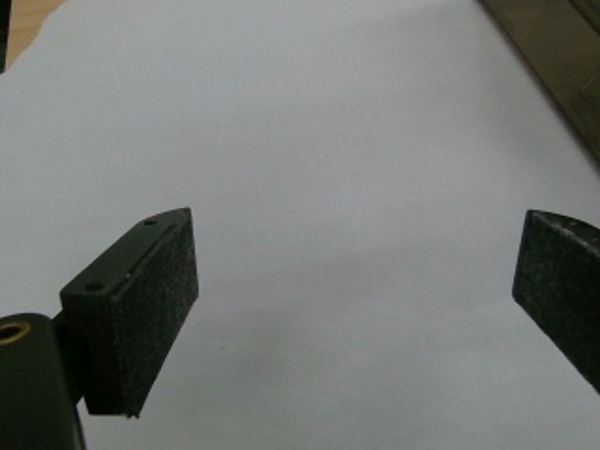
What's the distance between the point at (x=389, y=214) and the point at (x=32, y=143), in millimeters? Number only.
155
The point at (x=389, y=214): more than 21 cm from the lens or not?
No.
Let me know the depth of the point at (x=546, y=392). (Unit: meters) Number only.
0.130
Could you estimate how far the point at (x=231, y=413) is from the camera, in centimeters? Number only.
13.0
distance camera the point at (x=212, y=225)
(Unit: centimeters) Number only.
16.0
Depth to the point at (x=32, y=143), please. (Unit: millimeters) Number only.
179
